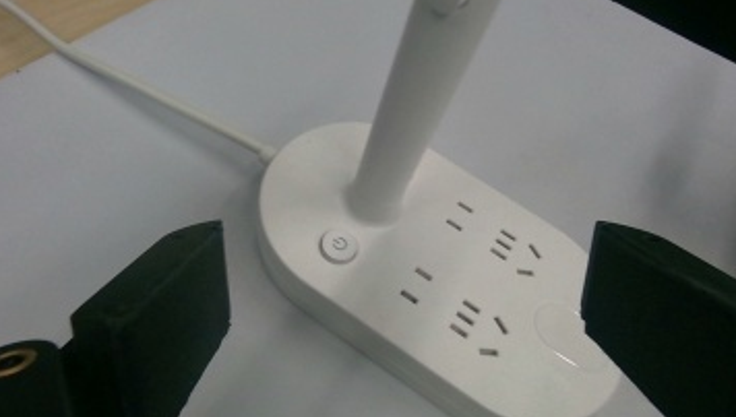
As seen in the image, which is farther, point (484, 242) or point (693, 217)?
point (693, 217)

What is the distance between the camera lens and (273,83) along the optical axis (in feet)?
0.902

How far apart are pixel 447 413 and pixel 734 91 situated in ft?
1.241

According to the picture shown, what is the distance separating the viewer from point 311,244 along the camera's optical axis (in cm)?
19.0

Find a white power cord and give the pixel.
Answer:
[137, 85]

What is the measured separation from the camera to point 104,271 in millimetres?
195

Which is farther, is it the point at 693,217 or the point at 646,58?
the point at 646,58

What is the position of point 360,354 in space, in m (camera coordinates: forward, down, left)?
(0.200, 0.065, 0.003)

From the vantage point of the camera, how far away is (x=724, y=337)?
6.7cm

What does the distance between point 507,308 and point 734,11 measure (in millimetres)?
495

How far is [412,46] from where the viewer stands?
0.423ft

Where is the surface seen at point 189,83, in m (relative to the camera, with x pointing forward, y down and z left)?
(0.262, -0.073, 0.105)

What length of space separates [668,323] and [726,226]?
11.15 inches

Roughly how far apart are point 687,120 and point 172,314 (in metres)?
0.394

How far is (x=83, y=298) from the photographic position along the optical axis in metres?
0.188

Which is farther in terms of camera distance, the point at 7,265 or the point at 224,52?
the point at 224,52

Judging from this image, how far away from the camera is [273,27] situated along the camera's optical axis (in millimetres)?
302

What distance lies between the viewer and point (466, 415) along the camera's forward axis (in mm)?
184
